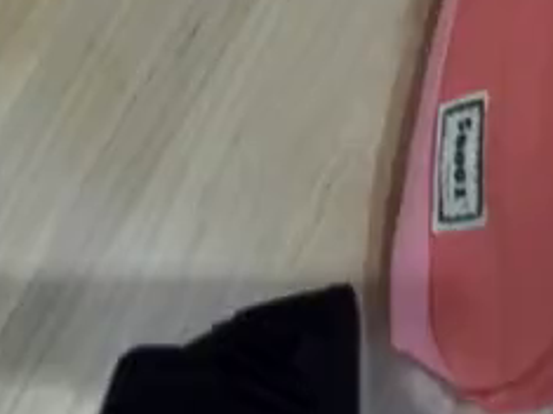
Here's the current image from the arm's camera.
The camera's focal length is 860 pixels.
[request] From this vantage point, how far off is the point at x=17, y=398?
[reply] Around 9.8 in.
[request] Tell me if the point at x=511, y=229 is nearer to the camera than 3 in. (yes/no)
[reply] no
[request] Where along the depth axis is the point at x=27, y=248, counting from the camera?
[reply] It's about 10.2 in away.
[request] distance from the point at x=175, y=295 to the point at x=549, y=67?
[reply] ~5.0 in
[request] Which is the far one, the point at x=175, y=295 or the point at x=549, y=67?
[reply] The point at x=175, y=295 sits farther back.
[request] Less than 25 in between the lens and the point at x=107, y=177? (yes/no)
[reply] yes
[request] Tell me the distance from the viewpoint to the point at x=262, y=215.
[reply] The depth is 10.6 in.
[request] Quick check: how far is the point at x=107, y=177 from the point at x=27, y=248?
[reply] My estimate is 1.2 in.
